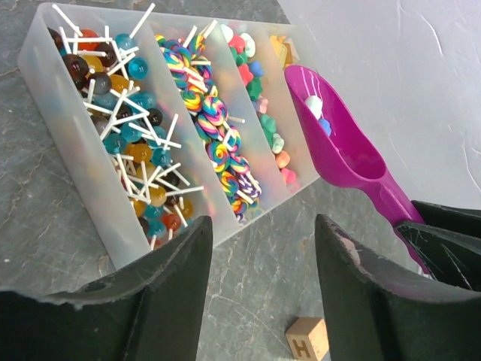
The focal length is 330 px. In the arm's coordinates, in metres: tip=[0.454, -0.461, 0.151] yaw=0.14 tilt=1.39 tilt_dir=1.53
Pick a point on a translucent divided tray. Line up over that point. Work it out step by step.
Translucent divided tray: at (43, 71)
Where the gripper would land: (137, 263)
Error right in the image ≈ -0.092 m
Error up in the image ≈ 0.095 m
Image right, in the arm's axes = (cos(yaw), sin(yaw)) = (cos(0.14), sin(0.14)) = (0.990, 0.140)
Image up, in the arm's axes = (-sin(yaw), cos(yaw)) = (-0.140, 0.990)
Move = error right · image right + error up · image up = -0.092 · (0.990, 0.140) + 0.095 · (-0.140, 0.990) = (-0.104, 0.081) m
New position = tip + move = (0.454, -0.461) + (-0.104, 0.081) = (0.350, -0.380) m
Distance to move = √((-0.104)² + 0.081²) = 0.132 m
Already lined up (within 0.02 m)? 0.132 ≥ 0.02, so no
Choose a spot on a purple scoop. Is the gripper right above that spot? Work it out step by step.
Purple scoop: at (340, 159)
Where the gripper would land: (137, 263)
Error right in the image ≈ 0.100 m
Error up in the image ≈ 0.077 m
Image right, in the arm's axes = (cos(yaw), sin(yaw)) = (cos(0.14), sin(0.14)) = (0.990, 0.140)
Image up, in the arm's axes = (-sin(yaw), cos(yaw)) = (-0.140, 0.990)
Move = error right · image right + error up · image up = 0.100 · (0.990, 0.140) + 0.077 · (-0.140, 0.990) = (0.088, 0.090) m
New position = tip + move = (0.454, -0.461) + (0.088, 0.090) = (0.542, -0.371) m
Distance to move = √(0.088² + 0.090²) = 0.126 m
Lined up (within 0.02 m)? 0.126 ≥ 0.02, so no
